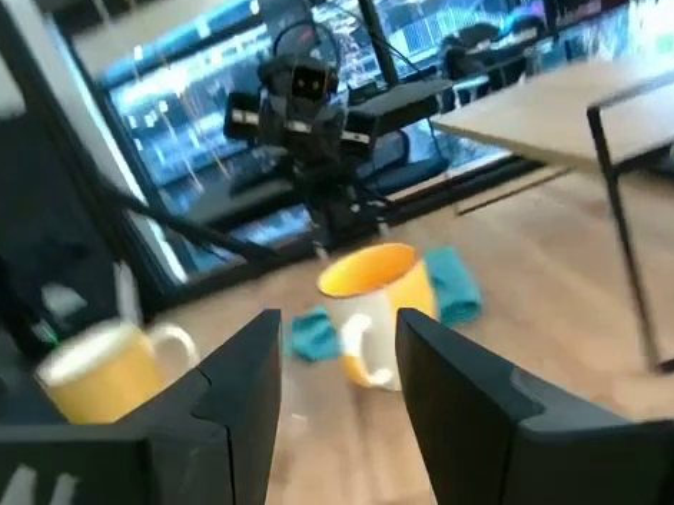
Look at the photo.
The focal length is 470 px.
Measured at the fingertips, my distance to the orange mug at pixel (x=375, y=308) is 23.6 centimeters.
The alignment correction needed for the cream-white mug at pixel (x=106, y=369) in the gripper frame is 17.5 centimeters to the left and 17.7 centimeters down.
The gripper's remaining advance to be level with the cream-white mug at pixel (x=106, y=369) is 23.2 centimeters.
